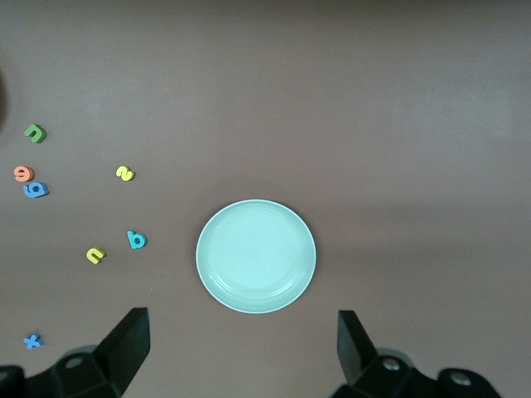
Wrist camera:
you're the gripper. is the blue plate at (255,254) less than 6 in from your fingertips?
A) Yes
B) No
B)
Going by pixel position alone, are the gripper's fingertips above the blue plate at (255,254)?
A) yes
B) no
B)
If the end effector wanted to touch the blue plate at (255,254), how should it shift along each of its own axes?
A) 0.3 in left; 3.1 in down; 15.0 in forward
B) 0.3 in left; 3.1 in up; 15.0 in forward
A)
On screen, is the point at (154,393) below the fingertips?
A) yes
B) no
A)
